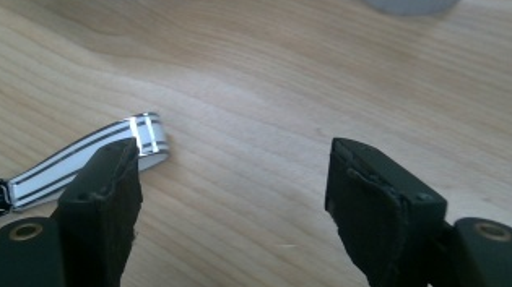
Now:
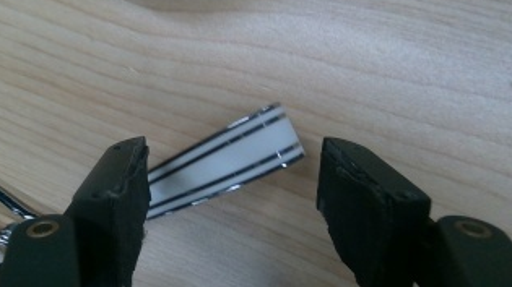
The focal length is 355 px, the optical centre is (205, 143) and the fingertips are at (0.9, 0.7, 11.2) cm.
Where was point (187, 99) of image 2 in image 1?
[99, 114]
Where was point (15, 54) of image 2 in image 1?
out of view
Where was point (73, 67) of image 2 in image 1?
[19, 80]
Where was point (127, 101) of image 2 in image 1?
[54, 110]
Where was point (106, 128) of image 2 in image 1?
[31, 129]
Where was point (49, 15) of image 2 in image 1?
[12, 42]
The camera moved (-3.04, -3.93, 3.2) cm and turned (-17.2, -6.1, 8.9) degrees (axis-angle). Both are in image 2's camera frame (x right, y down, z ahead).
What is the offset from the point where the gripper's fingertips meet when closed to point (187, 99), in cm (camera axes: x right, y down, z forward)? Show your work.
Same point in image 1: (99, 114)
Lens distortion: small
Without the rotation = (99, 114) rotated by (17.2, 6.1, -8.9) degrees = (122, 18)
Disparity in y = 18 - 99 = -81 px
Pixels from centre = 18 - 143 = -125 px
Depth = (focal length * move down - pixels from centre * move ahead) / disparity = (355 * (-3.93) - (-125) * 3.2) / (-81) = (-1395.15 - (-400)) / (-81) = -995.15 / (-81) = 12.3 cm
Right of the camera = (x - centre x) * depth / focal length = (187 - 205) * 12.3 / 355 = -0.6 cm
Down from the camera = (y - centre y) * depth / focal length = (99 - 143) * 12.3 / 355 = -1.5 cm
From the fingertips = (right, down, depth) - fingertips = (-0.6, -1.5, 12.3) - (0.9, 0.7, 11.2) = (-1.5, -2.2, 1.1) cm
Between the fingers? no
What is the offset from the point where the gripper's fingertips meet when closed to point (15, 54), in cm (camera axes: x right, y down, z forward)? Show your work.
Same point in image 1: out of view, so can't triangulate
Depth by eye ~ 13.8 cm
Right of the camera = (x - centre x) * depth / focal length = (15 - 205) * 13.8 / 355 = -7.4 cm
Down from the camera = (y - centre y) * depth / focal length = (54 - 143) * 13.8 / 355 = -3.5 cm
From the fingertips = (right, down, depth) - fingertips = (-7.4, -3.5, 13.8) - (0.9, 0.7, 11.2) = (-8.3, -4.2, 2.6) cm
Between the fingers? no
